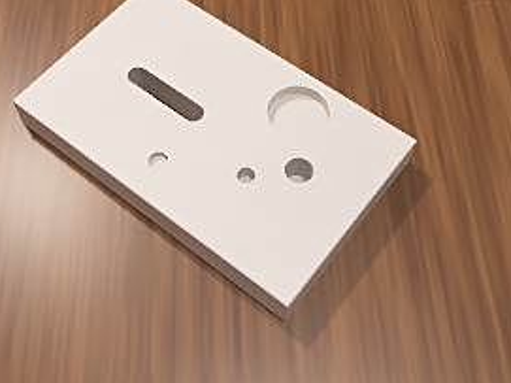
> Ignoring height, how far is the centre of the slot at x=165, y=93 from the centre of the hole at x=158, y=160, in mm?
Around 32 millimeters.
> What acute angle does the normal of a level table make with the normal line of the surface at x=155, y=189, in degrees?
Around 1 deg.
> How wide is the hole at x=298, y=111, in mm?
Around 25 millimeters.
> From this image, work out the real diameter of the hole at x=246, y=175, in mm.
Around 7 millimeters.
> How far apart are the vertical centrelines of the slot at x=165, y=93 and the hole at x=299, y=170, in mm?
Around 65 millimeters.
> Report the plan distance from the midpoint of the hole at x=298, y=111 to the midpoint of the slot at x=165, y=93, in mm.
Around 55 millimeters.
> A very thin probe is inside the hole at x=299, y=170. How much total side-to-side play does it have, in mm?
Around 11 millimeters.
